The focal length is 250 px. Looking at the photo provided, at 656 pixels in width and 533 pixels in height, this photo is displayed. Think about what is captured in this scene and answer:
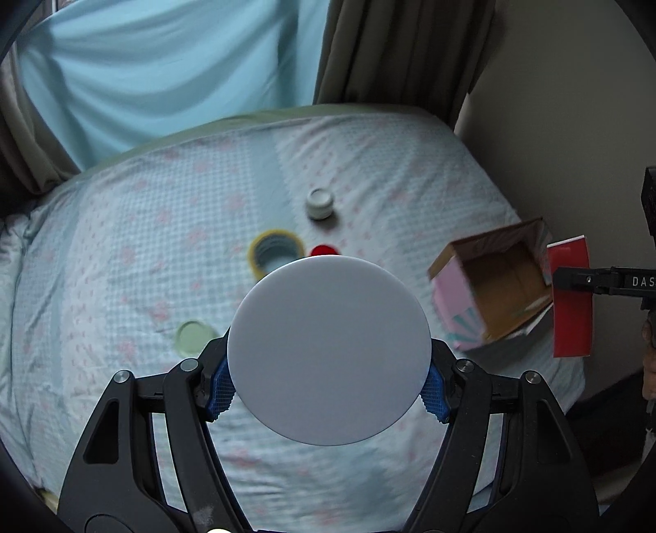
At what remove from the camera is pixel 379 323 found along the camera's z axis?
8.1 centimetres

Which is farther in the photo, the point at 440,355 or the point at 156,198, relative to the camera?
the point at 156,198

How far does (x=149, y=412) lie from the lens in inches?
2.39

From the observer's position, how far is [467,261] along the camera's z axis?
434 millimetres

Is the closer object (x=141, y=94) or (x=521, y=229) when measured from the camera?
(x=521, y=229)

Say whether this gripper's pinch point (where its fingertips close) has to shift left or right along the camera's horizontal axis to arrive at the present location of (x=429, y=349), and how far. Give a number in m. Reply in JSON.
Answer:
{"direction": "right", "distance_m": 0.036}

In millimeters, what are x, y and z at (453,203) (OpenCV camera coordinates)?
(297, -119, 533)

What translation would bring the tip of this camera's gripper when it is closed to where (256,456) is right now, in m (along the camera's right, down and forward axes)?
(-0.102, 0.257, 0.135)

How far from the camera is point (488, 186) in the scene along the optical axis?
0.57 meters

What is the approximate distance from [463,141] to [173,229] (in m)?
1.05

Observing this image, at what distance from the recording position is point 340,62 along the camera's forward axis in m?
0.61

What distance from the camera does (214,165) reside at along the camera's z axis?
21.23 inches

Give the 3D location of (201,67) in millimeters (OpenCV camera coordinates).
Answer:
(-411, -609, 578)

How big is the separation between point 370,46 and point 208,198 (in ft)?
2.08

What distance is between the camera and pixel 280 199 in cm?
51.0

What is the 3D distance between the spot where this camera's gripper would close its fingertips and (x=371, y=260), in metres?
0.33

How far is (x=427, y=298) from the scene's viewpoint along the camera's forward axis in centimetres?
41.5

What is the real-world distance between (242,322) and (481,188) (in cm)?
68.5

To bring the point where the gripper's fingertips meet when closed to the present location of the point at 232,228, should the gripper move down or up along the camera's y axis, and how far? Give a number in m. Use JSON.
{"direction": "up", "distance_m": 0.084}

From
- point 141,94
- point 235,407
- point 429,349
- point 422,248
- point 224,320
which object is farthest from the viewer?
point 141,94

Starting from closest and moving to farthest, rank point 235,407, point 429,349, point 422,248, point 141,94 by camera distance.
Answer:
1. point 429,349
2. point 235,407
3. point 422,248
4. point 141,94

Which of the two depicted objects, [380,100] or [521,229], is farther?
[380,100]

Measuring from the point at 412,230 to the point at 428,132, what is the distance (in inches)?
16.10

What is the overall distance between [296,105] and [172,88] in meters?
0.47

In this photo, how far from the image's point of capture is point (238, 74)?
657 millimetres

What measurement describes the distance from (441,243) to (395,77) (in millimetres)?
611

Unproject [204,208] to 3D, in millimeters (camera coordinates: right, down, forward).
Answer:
(-257, -96, 479)
